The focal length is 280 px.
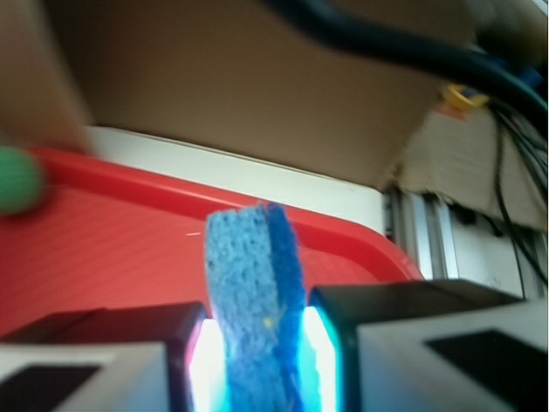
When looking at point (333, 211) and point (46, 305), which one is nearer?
point (46, 305)

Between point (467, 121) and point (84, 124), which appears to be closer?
point (84, 124)

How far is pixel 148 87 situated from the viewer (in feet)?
0.620

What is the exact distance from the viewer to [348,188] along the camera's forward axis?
22.4 cm

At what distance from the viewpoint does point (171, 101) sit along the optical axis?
0.196 meters

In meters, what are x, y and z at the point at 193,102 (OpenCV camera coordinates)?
(-0.046, -0.074, 0.194)

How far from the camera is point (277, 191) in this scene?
0.702ft

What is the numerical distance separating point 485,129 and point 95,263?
1.170ft

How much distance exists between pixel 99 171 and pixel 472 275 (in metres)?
0.282

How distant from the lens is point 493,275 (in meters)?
0.214

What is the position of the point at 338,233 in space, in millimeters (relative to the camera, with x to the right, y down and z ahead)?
(47, 14, 172)

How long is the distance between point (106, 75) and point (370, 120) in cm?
17.9

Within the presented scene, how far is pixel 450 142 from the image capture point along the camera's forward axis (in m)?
0.235

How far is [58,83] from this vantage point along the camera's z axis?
0.149 m

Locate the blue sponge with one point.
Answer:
(256,293)

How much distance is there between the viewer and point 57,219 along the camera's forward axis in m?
0.180
